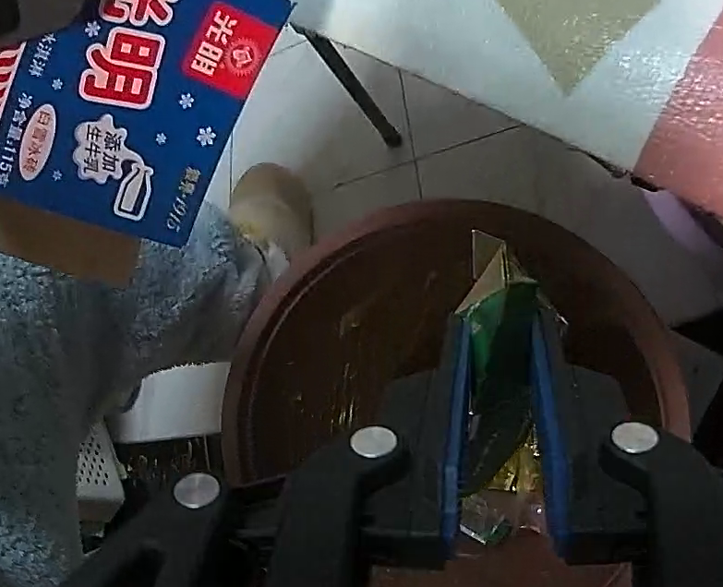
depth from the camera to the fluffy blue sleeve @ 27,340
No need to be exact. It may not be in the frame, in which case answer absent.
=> Close to 302 mm.
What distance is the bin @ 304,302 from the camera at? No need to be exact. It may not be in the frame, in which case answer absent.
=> Its depth is about 347 mm.
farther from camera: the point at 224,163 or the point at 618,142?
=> The point at 224,163 is further away.
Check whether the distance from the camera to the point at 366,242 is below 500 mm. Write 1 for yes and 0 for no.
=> 1
